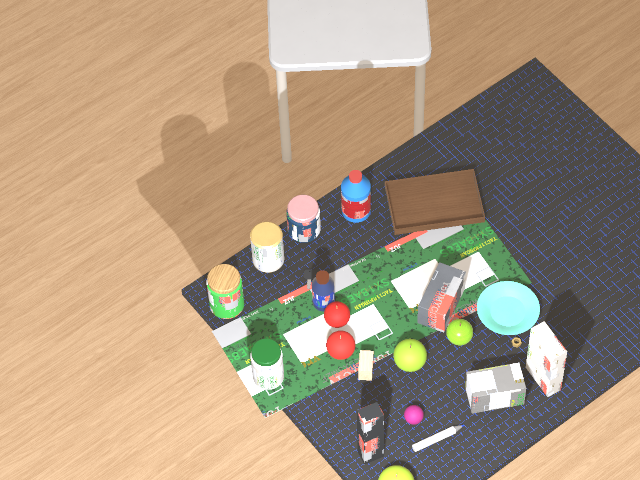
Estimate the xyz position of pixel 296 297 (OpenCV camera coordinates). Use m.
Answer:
(-0.054, 0.132, 4.429)

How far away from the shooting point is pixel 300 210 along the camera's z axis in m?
4.44

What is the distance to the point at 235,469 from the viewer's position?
5.06 meters

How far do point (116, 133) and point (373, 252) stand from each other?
4.651 ft

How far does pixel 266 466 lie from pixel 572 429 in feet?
2.67

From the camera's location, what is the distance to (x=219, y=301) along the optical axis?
4336 mm

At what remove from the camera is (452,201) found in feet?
14.95

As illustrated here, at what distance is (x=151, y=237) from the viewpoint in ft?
17.92

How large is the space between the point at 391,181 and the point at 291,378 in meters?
0.57

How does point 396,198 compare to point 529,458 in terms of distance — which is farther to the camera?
point 529,458

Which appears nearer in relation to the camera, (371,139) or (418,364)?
(418,364)

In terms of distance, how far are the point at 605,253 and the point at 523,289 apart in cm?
22.4

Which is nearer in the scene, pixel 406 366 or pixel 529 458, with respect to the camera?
pixel 406 366

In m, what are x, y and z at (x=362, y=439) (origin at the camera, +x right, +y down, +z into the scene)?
(0.090, 0.425, 4.110)

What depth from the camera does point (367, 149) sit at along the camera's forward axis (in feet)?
18.40

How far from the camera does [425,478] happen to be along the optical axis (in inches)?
164.37

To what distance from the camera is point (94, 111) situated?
5.71 metres
